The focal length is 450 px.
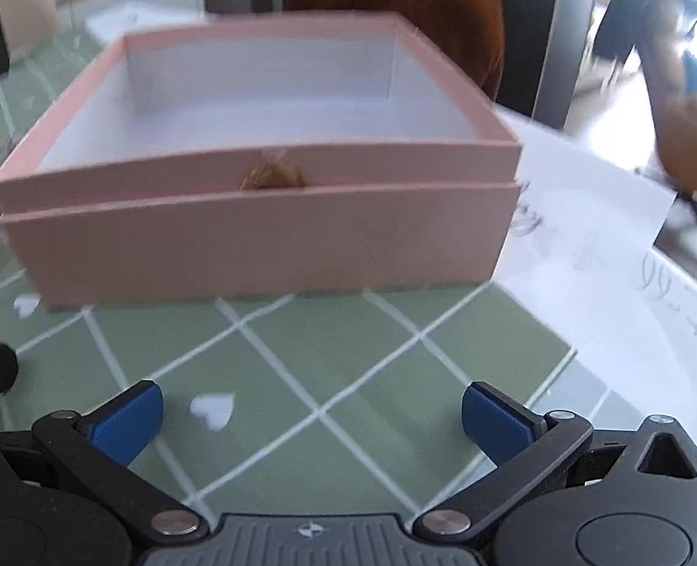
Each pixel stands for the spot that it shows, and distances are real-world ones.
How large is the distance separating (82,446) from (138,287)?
4.52 inches

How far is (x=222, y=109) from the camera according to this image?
31.3cm

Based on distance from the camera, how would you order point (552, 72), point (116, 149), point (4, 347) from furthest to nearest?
1. point (552, 72)
2. point (116, 149)
3. point (4, 347)

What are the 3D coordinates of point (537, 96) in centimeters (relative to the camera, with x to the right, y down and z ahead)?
(82.2, -79.1, 174.8)

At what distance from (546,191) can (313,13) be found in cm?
90.1

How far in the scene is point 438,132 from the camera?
237mm

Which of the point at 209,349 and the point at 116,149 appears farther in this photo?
the point at 116,149

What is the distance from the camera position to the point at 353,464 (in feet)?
0.464

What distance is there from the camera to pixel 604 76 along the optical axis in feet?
8.867

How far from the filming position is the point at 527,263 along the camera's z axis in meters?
0.213

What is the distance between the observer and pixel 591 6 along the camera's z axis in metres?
1.629

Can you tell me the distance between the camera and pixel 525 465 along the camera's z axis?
7.2 centimetres

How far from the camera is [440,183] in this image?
0.161 m

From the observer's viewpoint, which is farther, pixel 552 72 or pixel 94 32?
pixel 552 72

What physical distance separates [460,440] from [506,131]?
11.5 centimetres

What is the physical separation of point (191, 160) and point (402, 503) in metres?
0.129

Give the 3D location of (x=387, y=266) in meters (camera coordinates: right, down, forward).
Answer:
(0.016, -0.006, 0.185)

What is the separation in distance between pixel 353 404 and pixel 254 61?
25.2cm

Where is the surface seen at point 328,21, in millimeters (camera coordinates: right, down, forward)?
(-11, -181, 283)

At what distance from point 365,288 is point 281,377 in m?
0.053

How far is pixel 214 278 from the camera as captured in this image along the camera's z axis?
0.578 ft

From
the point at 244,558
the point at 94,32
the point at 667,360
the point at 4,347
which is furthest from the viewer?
the point at 94,32

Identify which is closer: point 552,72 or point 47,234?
point 47,234
